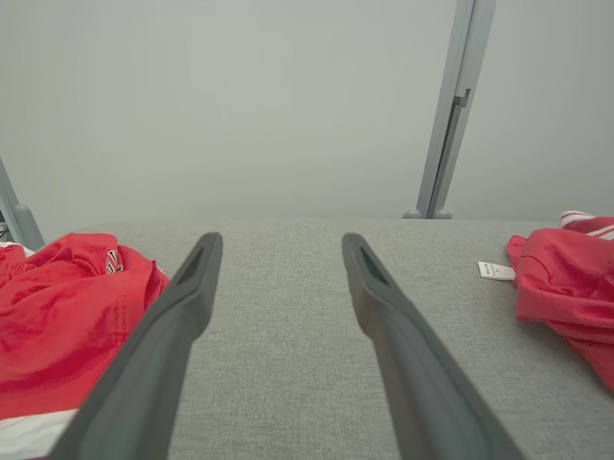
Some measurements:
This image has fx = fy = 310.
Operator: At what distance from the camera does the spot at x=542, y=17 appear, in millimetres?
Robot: 537 mm
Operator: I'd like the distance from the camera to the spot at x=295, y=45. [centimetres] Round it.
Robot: 56 cm
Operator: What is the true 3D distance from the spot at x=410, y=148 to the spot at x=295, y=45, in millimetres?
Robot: 306 mm
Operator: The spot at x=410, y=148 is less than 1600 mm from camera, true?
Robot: yes
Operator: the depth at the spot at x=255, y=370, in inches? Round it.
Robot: 8 in
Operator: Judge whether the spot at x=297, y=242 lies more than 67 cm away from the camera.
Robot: no
